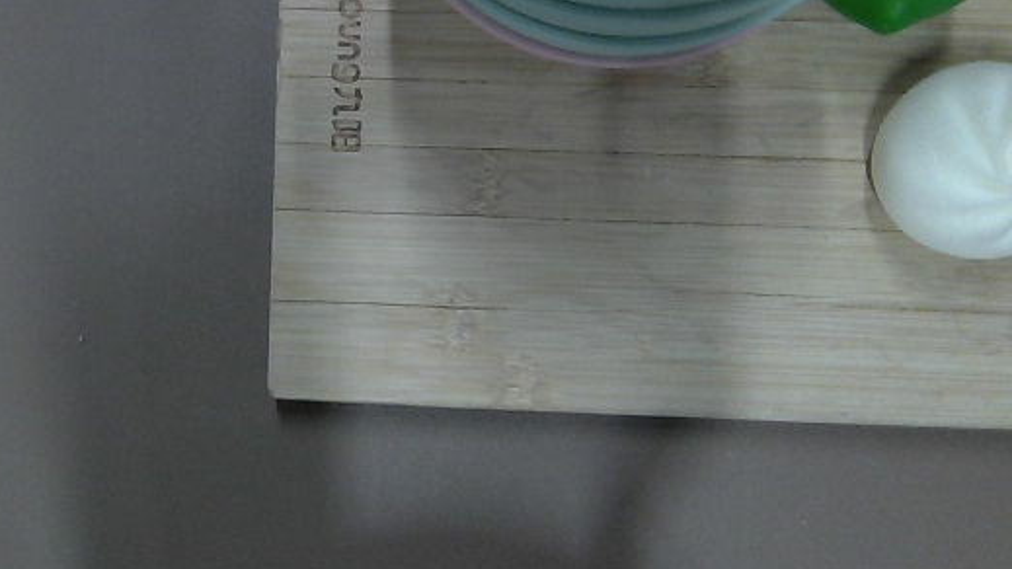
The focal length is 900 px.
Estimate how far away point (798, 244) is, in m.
0.297
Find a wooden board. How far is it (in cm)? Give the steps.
Pixel: (541, 236)
Edge pixels: (279, 97), (881, 120)
Apparent span = sqrt((881 - 279)^2 + (120 - 97)^2) = 602 px
True span ≈ 19.9 cm
Distance = focal length * true span / apparent span = 900 * 19.9 / 602 = 29.8 cm
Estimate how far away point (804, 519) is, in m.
0.312
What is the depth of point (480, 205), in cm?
30.2
